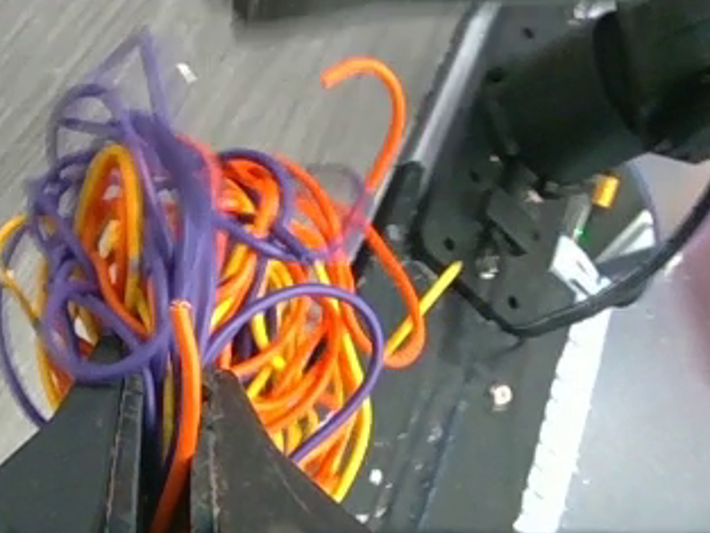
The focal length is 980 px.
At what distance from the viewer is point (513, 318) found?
0.430 metres

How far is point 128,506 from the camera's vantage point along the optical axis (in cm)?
9.0

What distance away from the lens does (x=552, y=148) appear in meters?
0.443

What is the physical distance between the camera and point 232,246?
0.142 meters

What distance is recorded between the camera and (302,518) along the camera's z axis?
0.280ft

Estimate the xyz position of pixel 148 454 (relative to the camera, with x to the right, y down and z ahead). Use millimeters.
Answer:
(-25, 22, 114)

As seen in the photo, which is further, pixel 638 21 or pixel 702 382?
pixel 702 382

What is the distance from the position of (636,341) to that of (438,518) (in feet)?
0.544

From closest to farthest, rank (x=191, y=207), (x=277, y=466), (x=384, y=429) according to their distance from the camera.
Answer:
(x=277, y=466) < (x=191, y=207) < (x=384, y=429)

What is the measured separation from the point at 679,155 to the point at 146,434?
0.335m

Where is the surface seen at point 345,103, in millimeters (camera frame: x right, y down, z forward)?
(-5, -69, 416)

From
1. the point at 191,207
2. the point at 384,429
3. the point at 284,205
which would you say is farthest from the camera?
the point at 384,429

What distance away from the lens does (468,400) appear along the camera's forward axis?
407 millimetres

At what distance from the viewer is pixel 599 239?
1.640 ft

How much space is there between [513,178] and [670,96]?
8.3cm

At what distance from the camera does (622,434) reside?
0.469 m

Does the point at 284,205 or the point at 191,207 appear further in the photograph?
the point at 284,205

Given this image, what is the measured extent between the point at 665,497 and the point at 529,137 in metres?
0.177

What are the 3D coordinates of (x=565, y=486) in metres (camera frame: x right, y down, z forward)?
(0.086, 0.093, 0.433)

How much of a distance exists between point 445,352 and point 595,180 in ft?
0.492

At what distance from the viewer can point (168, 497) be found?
0.111 m

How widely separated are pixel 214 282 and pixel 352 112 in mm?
295
